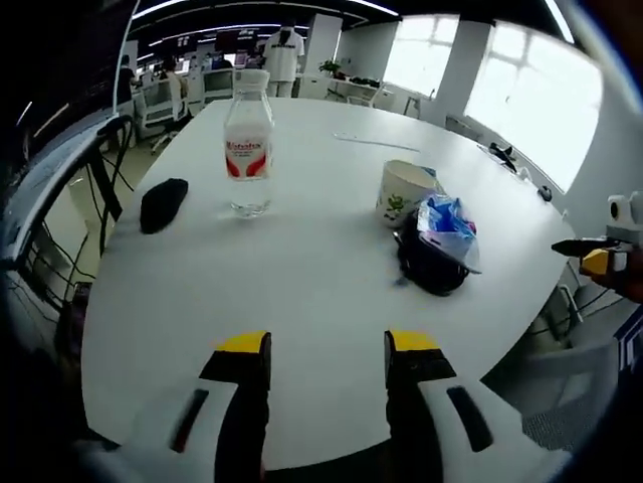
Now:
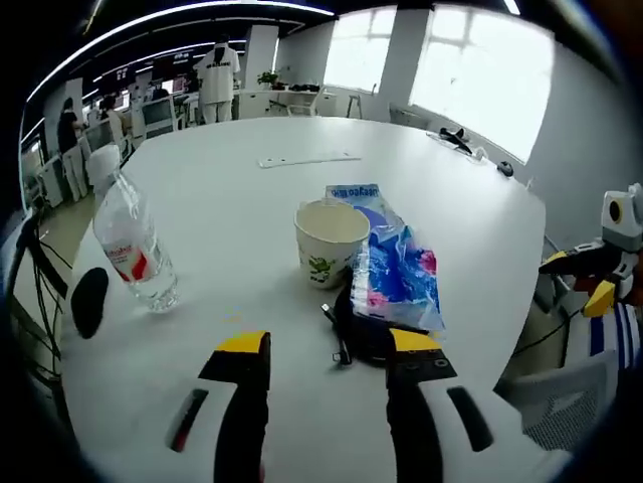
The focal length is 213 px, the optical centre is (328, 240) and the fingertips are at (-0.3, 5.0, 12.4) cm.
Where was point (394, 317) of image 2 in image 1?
[447, 246]
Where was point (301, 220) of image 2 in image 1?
[389, 165]
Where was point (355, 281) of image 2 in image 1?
[419, 221]
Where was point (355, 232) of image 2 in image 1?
[424, 182]
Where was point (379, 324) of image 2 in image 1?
[435, 252]
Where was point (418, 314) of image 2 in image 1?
[465, 248]
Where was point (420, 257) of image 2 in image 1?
[465, 223]
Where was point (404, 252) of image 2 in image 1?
[455, 213]
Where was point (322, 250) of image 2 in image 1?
[401, 189]
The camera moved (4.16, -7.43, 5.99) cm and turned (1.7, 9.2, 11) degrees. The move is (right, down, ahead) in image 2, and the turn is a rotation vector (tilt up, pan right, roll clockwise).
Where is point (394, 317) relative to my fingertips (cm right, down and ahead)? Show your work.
Match in image 1: (447, 246)
Lens distortion: too large to triangulate
Depth ≈ 17.1 cm
Right of the camera ≈ 5.7 cm
Down from the camera ≈ 6.7 cm
From the fingertips = (right, down, depth) - fingertips = (5.7, 6.7, 17.1) - (-0.3, 5.0, 12.4) = (6.0, 1.7, 4.7) cm
Would the fingertips close on that exact spot? no
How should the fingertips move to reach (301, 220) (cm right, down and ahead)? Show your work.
Match in image 1: (389, 165)
Lens distortion: too large to triangulate
Depth ≈ 21.0 cm
Right of the camera = (x - centre x) × depth / focal length = (301 - 328) × 21.0 / 213 = -2.7 cm
Down from the camera = (y - centre y) × depth / focal length = (220 - 240) × 21.0 / 213 = -2.0 cm
From the fingertips = (right, down, depth) - fingertips = (-2.7, -2.0, 21.0) - (-0.3, 5.0, 12.4) = (-2.4, -7.0, 8.6) cm
Would the fingertips close on that exact spot? no
